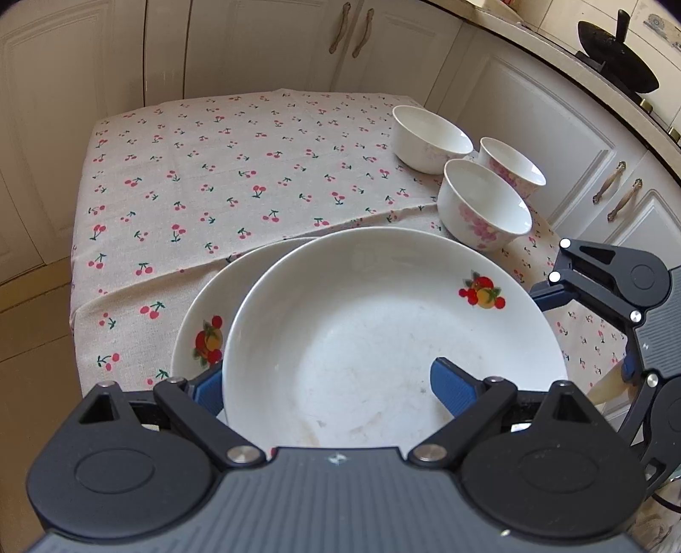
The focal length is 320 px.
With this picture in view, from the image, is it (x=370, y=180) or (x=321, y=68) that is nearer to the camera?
(x=370, y=180)

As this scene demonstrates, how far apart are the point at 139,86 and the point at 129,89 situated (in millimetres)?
23

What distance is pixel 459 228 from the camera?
28.5 cm

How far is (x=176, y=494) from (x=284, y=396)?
9.8cm

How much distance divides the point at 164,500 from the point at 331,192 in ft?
0.96

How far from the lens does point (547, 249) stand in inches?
14.03

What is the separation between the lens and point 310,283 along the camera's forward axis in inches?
6.38

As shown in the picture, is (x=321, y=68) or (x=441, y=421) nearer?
(x=441, y=421)

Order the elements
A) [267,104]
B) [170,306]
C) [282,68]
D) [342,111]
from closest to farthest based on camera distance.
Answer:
[170,306], [267,104], [342,111], [282,68]

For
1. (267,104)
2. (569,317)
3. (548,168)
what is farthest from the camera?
(548,168)

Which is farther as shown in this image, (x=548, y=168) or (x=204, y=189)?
(x=548, y=168)

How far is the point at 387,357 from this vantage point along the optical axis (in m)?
0.16

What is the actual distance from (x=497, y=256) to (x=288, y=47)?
61.9 centimetres

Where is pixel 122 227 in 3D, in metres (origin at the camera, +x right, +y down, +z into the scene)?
(-0.179, -0.049, 0.217)

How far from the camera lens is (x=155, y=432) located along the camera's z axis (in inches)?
2.36

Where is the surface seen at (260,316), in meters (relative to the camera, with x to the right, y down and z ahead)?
(-0.036, 0.014, 0.144)

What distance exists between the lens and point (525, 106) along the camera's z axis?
64.1 cm

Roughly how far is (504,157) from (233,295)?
443 mm

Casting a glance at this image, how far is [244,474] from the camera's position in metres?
0.05

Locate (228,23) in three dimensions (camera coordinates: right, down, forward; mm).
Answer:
(-214, -519, 435)

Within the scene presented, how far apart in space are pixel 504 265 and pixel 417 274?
186 mm

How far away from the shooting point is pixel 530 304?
0.538ft

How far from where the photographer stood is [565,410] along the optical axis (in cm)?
7.6
